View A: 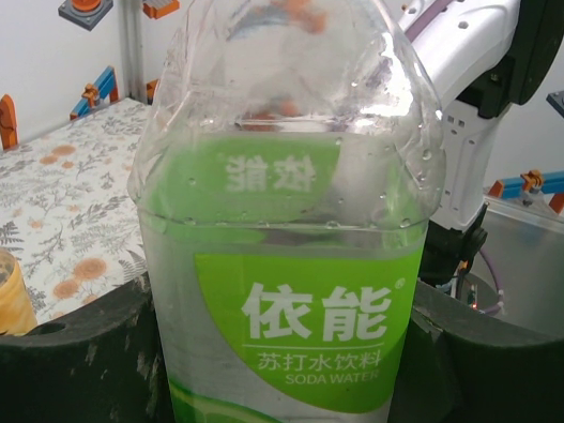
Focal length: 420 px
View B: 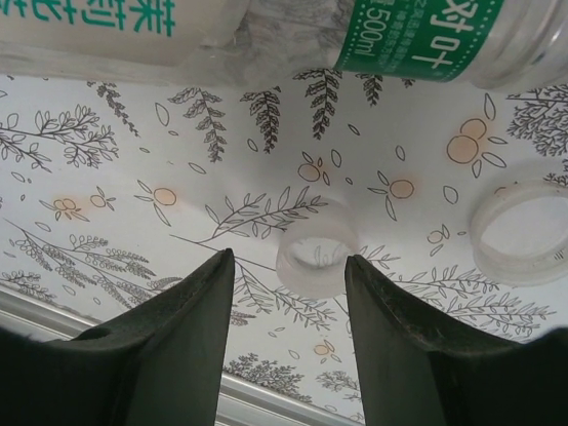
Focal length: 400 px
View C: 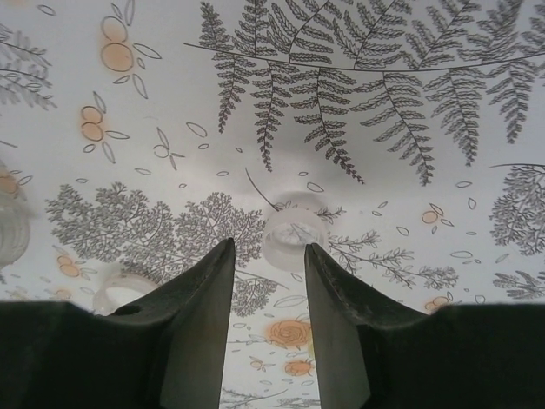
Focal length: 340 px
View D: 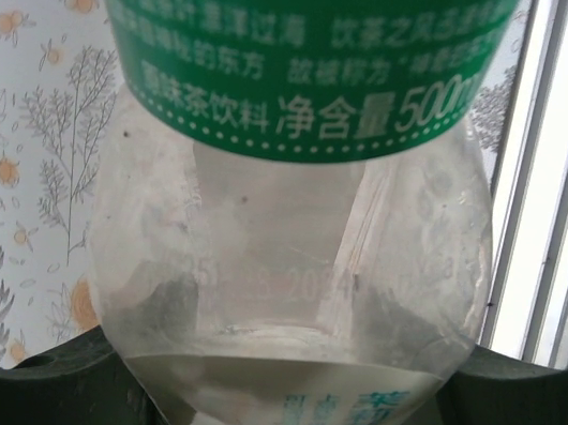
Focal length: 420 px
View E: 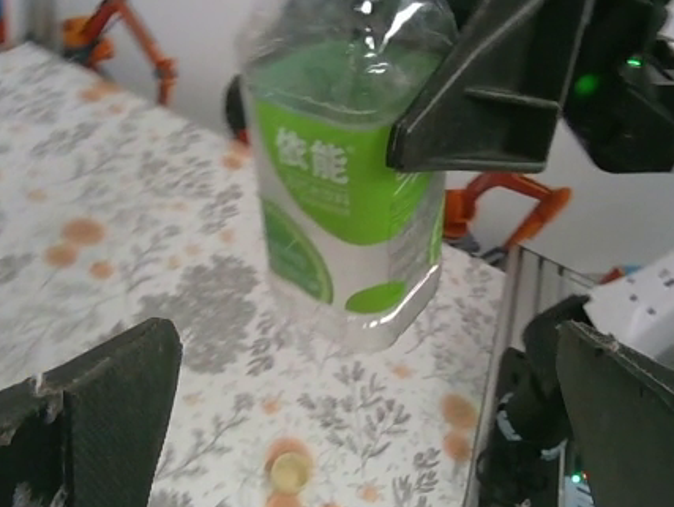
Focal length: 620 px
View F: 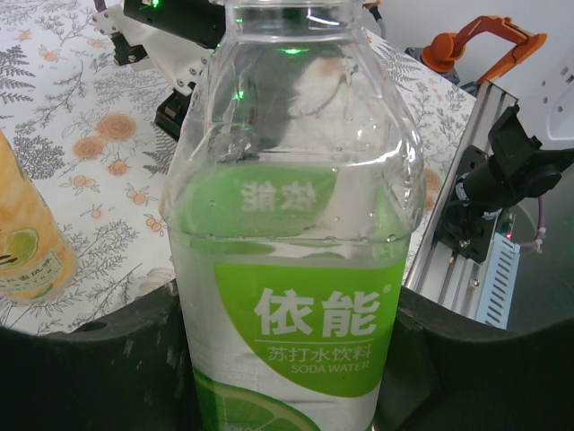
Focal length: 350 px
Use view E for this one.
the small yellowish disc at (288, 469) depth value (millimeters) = 488
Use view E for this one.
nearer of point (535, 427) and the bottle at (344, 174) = bottle at (344, 174)
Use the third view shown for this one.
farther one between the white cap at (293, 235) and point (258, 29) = white cap at (293, 235)
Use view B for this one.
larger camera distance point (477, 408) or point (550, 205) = point (550, 205)
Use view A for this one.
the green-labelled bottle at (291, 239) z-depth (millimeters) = 78
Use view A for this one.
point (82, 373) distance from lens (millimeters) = 66
